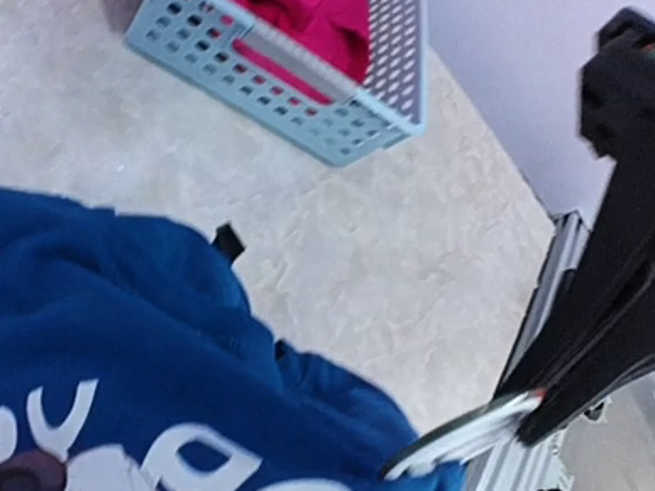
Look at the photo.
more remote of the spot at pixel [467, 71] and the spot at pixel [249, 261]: the spot at pixel [467, 71]
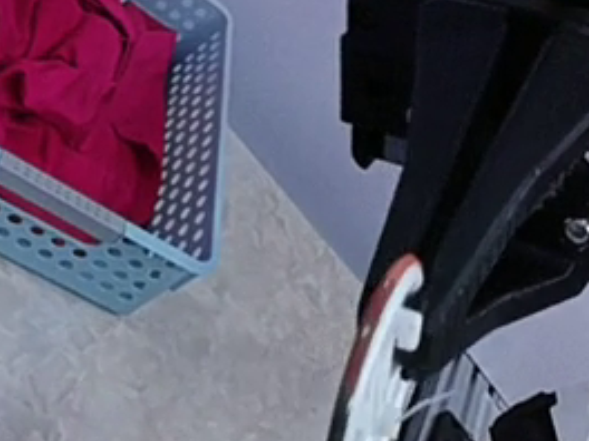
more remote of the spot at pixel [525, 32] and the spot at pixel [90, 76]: the spot at pixel [90, 76]
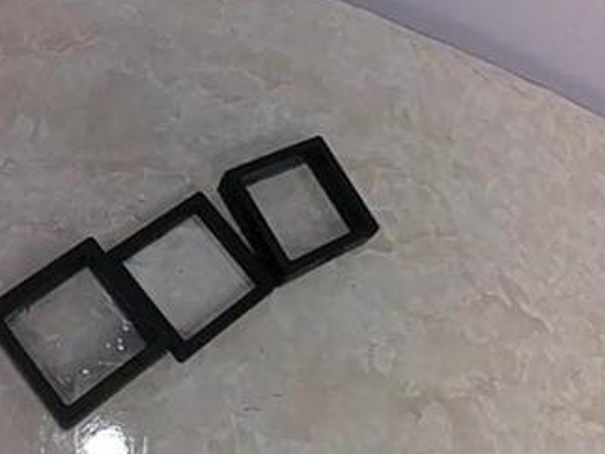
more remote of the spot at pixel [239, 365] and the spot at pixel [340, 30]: the spot at pixel [340, 30]
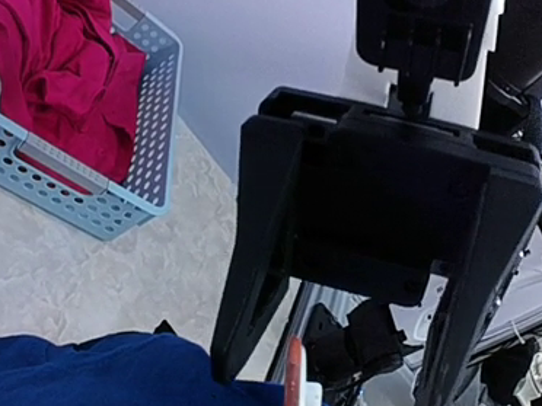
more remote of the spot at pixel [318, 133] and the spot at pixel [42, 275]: the spot at pixel [42, 275]
